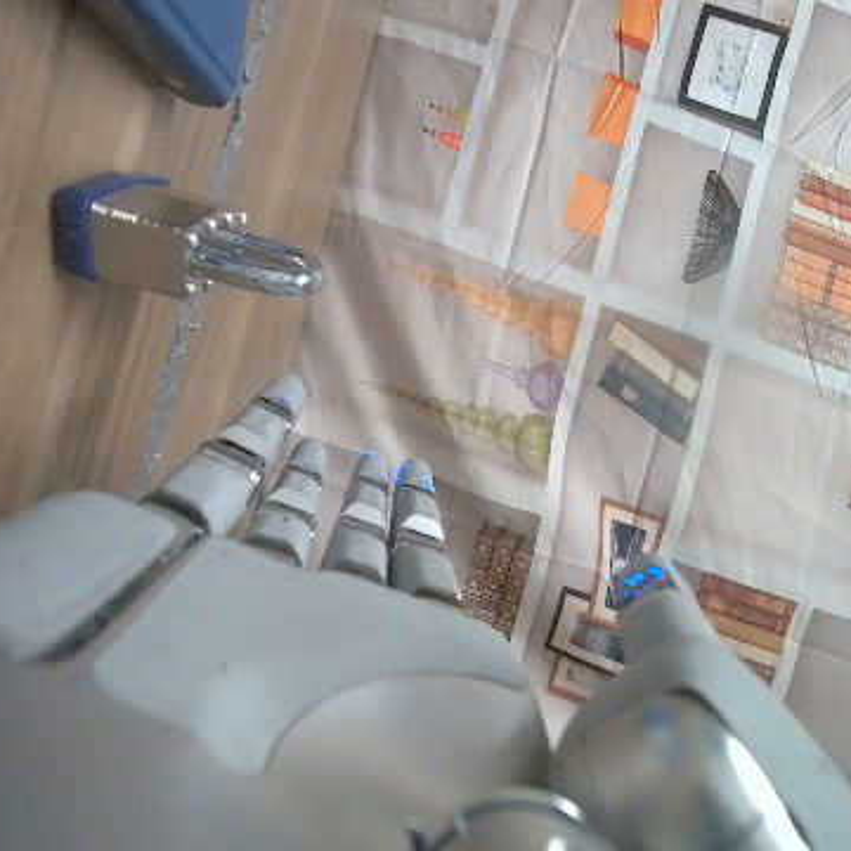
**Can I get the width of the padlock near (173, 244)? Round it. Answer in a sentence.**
Width-wise, the padlock near (173, 244) comes in at 3 centimetres.

